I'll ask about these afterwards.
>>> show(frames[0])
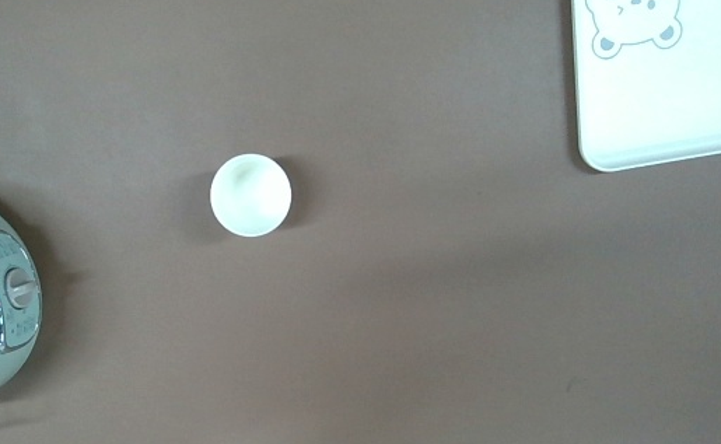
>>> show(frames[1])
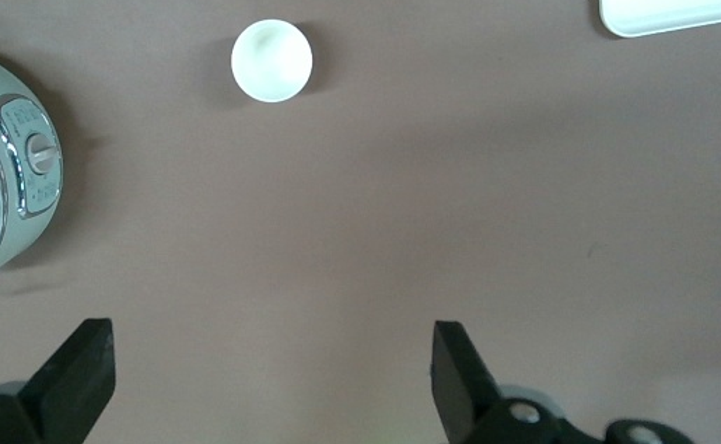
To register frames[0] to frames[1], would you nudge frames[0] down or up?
Up.

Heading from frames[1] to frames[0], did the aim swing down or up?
Up.

